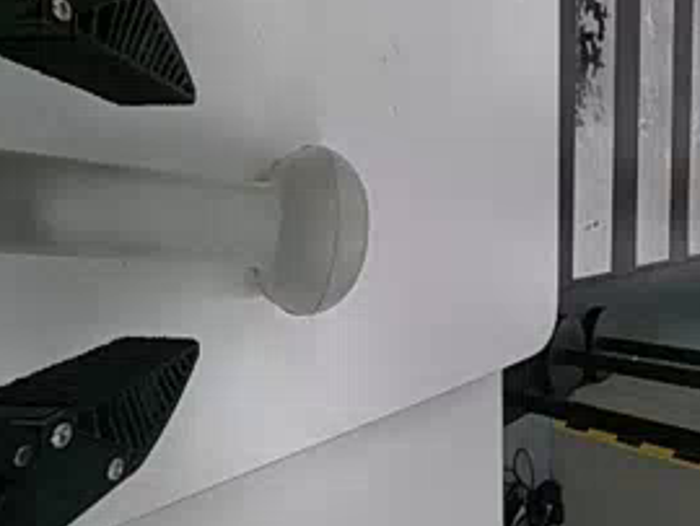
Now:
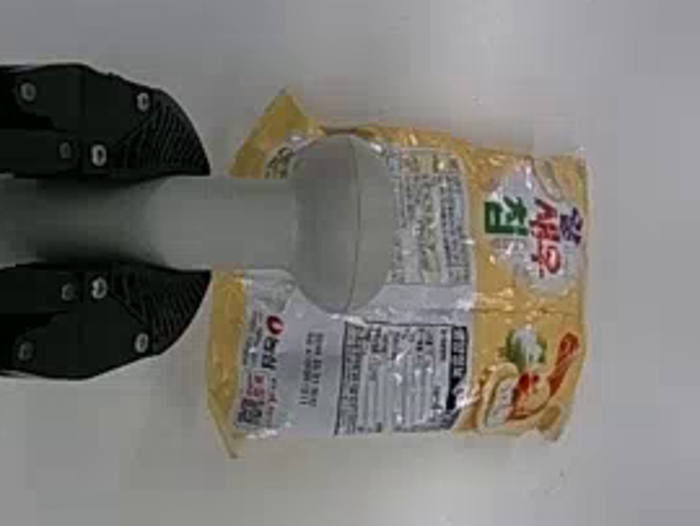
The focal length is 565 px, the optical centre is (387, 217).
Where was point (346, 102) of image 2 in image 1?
out of view
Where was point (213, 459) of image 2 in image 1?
out of view
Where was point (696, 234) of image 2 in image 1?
out of view
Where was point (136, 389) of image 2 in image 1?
out of view
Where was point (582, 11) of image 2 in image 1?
out of view
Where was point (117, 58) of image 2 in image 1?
out of view
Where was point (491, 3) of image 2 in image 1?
out of view
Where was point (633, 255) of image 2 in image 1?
out of view
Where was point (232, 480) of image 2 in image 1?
out of view
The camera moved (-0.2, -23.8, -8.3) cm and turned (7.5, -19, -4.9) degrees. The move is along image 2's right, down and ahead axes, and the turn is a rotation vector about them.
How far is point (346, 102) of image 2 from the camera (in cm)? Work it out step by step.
In image 1: out of view, so can't triangulate
Depth by eye ~ 33.3 cm
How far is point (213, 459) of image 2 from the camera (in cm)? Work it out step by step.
In image 1: out of view, so can't triangulate
Depth by eye ~ 28.9 cm
